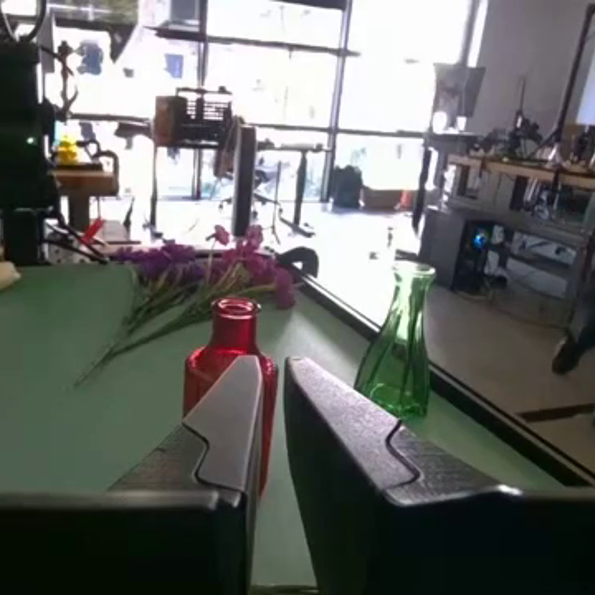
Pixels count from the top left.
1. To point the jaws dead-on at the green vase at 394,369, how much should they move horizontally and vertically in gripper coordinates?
right by 12.7 cm / down by 16.5 cm
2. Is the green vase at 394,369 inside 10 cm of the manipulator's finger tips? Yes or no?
no
